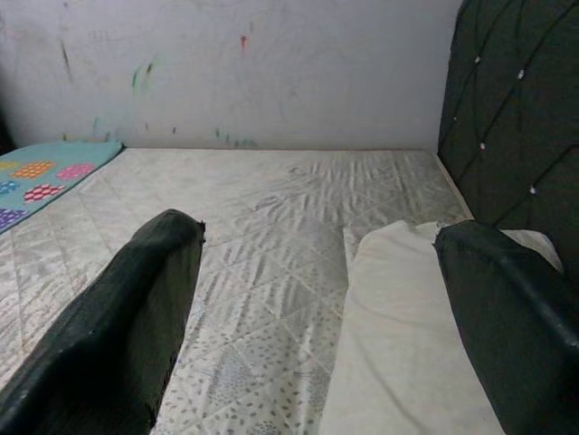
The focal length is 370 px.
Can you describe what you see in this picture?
Two dark gripper fingers reach over a bed with a pale patterned quilted cover, with a white cloth-covered item on the right, a dark tufted panel beside it, a colorful dotted fabric on the left and a marked-up pale wall behind.
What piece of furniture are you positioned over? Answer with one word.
Bed
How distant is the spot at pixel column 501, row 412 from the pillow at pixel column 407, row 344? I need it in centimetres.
About 33.7 cm
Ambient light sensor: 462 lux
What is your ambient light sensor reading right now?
462 lux
